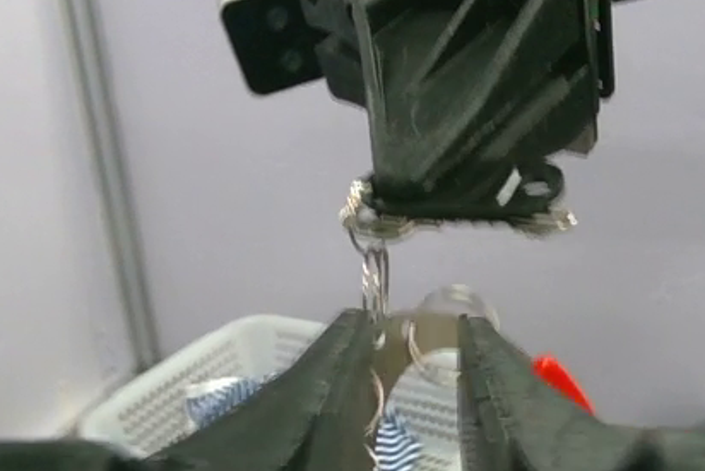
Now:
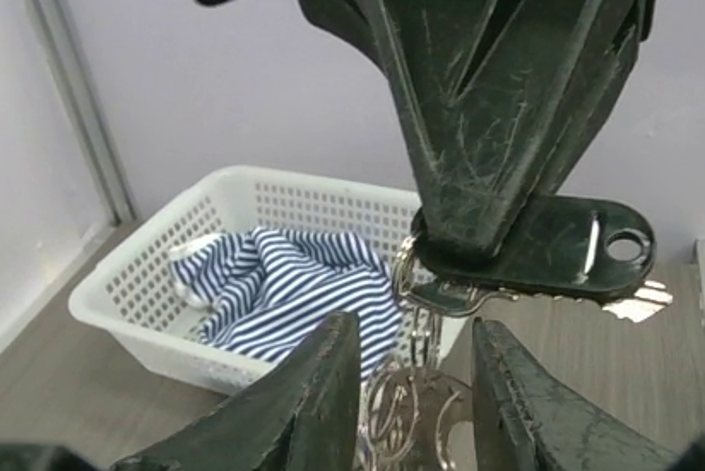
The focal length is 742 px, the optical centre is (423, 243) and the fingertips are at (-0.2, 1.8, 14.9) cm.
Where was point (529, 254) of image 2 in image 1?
[459, 195]
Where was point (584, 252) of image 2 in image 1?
[504, 189]
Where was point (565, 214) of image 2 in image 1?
[492, 170]
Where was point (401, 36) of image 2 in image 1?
[386, 59]
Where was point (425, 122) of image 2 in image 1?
[385, 105]
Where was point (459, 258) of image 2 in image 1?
[394, 192]
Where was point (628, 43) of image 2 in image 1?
[582, 81]
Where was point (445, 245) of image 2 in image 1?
[383, 180]
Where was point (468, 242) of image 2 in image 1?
[401, 176]
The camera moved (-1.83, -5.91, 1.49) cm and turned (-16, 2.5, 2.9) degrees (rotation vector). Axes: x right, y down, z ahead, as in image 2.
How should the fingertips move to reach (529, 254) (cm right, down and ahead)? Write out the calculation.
In image 1: (459, 195)
Lens distortion: small
Corrected for the turn = (459, 195) rotated by (16, -2.5, -2.9) degrees = (419, -24)
Shift in y = -24 − 254 = -278 px
Pixels from centre = -24 − 243 = -267 px
Depth = (focal length × move down − pixels from centre × move ahead) / shift = (742 × (-5.91) − (-267) × 1.49) / (-278) = (-4385.22 − (-397.83)) / (-278) = -3987.39 / (-278) = 14.3 cm
Right of the camera = (x − centre x) × depth / focal length = (529 − 423) × 14.3 / 742 = 2.0 cm
Down from the camera = (y − centre y) × depth / focal length = (254 − 243) × 14.3 / 742 = 0.2 cm
From the fingertips = (right, down, depth) − fingertips = (2.0, 0.2, 14.3) − (-0.2, 1.8, 14.9) = (2.2, -1.6, -0.6) cm
Would the fingertips close on that exact spot? maybe
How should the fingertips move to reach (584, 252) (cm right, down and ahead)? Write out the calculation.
In image 1: (504, 189)
Lens distortion: small
Corrected for the turn = (504, 189) rotated by (16, -2.5, -2.9) degrees = (467, -32)
Shift in y = -32 − 252 = -284 px
Pixels from centre = -32 − 243 = -275 px
Depth = (focal length × move down − pixels from centre × move ahead) / shift = (742 × (-5.91) − (-275) × 1.49) / (-284) = (-4385.22 − (-409.75)) / (-284) = -3975.47 / (-284) = 14.0 cm
Right of the camera = (x − centre x) × depth / focal length = (584 − 423) × 14.0 / 742 = 3.0 cm
Down from the camera = (y − centre y) × depth / focal length = (252 − 243) × 14.0 / 742 = 0.2 cm
From the fingertips = (right, down, depth) − fingertips = (3.0, 0.2, 14.0) − (-0.2, 1.8, 14.9) = (3.2, -1.6, -0.9) cm
Would the fingertips close on that exact spot? maybe
